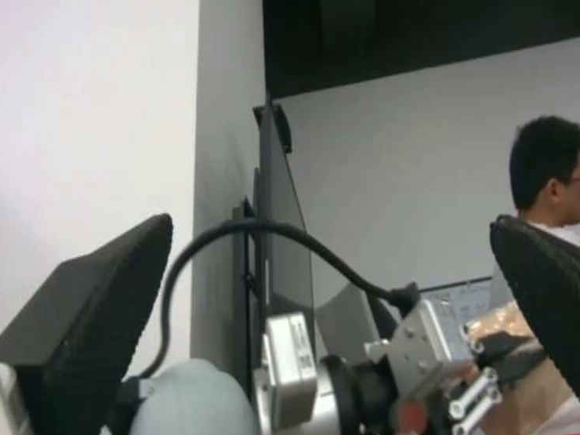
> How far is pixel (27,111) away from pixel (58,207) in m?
0.31
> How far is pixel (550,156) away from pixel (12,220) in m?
1.70
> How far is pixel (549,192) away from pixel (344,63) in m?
2.73
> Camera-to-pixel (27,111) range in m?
1.24
